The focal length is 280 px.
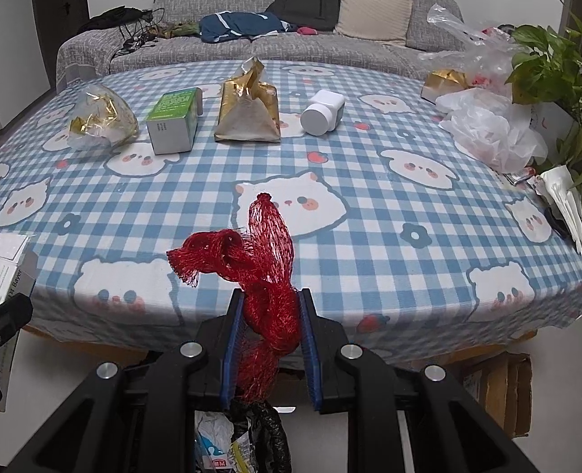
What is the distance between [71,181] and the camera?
25.4 centimetres

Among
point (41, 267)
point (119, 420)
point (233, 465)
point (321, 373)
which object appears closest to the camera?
point (119, 420)

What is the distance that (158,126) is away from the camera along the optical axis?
0.855 feet

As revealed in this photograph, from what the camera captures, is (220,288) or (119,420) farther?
(220,288)

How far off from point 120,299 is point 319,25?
4.906 feet

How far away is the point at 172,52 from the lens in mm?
844

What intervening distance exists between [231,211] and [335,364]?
18.8cm

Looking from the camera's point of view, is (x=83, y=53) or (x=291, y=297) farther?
(x=83, y=53)

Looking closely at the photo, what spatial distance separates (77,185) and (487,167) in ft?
1.864

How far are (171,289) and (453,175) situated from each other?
1.139ft

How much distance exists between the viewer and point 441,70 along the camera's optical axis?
43.9 cm

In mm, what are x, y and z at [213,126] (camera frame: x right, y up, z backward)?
(-102, 146, -337)

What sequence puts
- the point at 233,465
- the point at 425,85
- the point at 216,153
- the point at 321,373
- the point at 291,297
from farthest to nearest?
the point at 425,85, the point at 233,465, the point at 216,153, the point at 291,297, the point at 321,373

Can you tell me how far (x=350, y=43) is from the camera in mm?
1017

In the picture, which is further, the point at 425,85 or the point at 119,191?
the point at 425,85

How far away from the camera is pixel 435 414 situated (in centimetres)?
5.0

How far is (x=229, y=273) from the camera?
119 mm

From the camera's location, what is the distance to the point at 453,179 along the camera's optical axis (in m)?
0.307

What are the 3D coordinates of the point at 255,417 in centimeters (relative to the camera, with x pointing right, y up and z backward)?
(-4.3, -24.2, -31.0)

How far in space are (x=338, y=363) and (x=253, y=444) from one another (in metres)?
0.447

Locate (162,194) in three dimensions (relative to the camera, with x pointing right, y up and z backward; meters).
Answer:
(-0.126, 0.041, -0.249)

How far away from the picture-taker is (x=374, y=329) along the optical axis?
20.0 centimetres

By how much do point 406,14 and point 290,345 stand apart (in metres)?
1.755
